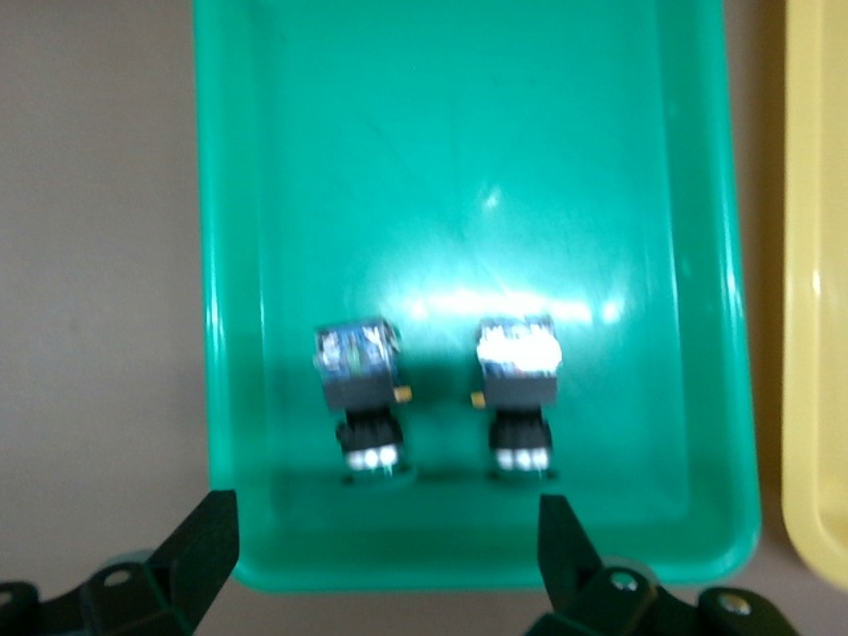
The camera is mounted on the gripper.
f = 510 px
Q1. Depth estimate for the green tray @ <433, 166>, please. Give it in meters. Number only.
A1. 0.265

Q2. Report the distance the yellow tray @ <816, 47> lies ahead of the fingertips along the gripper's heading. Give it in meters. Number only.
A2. 0.079

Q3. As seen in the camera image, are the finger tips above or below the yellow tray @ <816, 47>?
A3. below

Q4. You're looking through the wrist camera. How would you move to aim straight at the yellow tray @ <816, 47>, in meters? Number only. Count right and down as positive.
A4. [+0.183, -0.172]

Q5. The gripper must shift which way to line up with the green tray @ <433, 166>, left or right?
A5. right

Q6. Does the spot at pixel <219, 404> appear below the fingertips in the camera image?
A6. no

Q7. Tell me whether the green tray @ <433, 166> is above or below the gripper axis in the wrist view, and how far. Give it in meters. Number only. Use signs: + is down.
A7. -0.127

